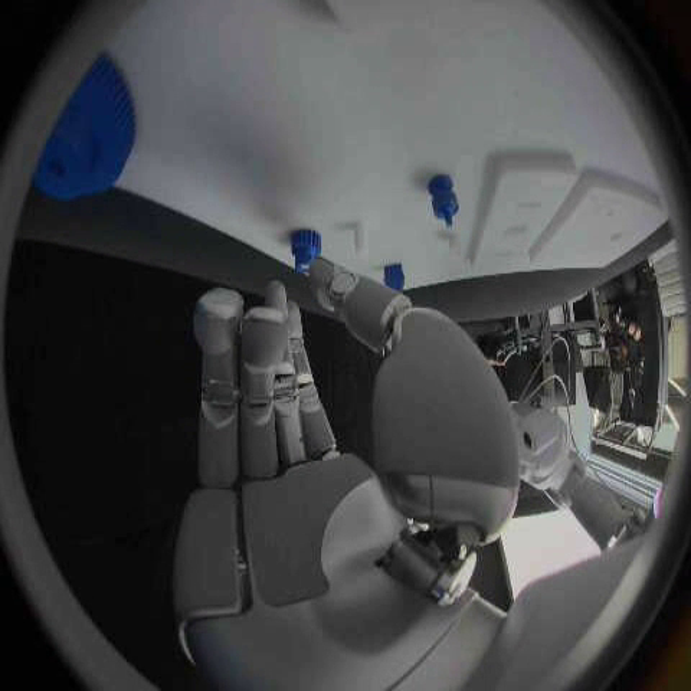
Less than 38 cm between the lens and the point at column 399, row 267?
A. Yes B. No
A. Yes
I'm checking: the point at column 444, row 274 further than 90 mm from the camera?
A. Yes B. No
A. Yes
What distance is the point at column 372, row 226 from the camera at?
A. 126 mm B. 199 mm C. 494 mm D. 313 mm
A. 126 mm
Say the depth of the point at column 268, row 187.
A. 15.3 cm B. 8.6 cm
B. 8.6 cm
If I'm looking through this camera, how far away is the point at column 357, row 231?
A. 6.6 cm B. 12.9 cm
B. 12.9 cm
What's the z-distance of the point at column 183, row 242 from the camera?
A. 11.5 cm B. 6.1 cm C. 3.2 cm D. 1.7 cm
A. 11.5 cm
